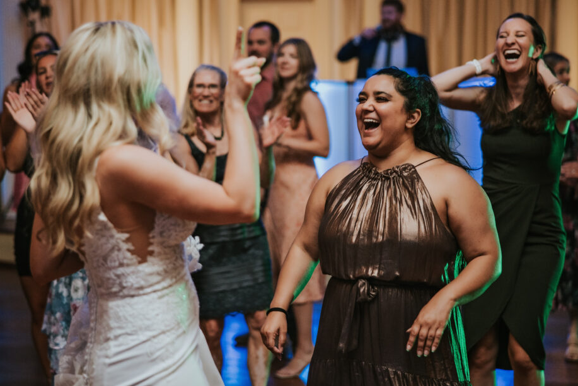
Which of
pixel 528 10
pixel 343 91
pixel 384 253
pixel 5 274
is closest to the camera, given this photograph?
pixel 384 253

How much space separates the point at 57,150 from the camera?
1.63m

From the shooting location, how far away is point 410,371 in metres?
2.05

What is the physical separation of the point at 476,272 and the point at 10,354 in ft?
10.7

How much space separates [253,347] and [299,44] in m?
1.66

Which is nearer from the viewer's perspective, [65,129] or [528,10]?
[65,129]

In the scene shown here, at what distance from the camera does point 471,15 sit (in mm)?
9614

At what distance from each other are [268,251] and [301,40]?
4.15 feet

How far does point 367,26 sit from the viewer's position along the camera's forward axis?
9556 millimetres

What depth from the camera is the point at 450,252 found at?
2.10 m

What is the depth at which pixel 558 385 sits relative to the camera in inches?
147

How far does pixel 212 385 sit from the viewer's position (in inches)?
70.3

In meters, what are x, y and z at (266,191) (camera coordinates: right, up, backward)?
(-0.13, 0.01, -4.19)

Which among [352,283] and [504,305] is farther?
[504,305]

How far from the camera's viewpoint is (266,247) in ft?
11.2

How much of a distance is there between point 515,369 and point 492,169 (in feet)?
2.61

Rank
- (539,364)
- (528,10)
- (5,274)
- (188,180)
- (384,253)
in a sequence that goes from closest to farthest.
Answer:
(188,180) < (384,253) < (539,364) < (5,274) < (528,10)

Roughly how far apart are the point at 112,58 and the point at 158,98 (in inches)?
11.0

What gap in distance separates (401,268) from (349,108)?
3528 millimetres

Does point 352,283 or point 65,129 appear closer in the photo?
point 65,129

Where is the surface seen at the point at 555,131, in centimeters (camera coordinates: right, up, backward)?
(106, 24, -294)

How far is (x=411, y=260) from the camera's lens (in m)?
2.06

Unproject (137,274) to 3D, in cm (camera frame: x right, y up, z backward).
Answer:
(-35, -19, -168)
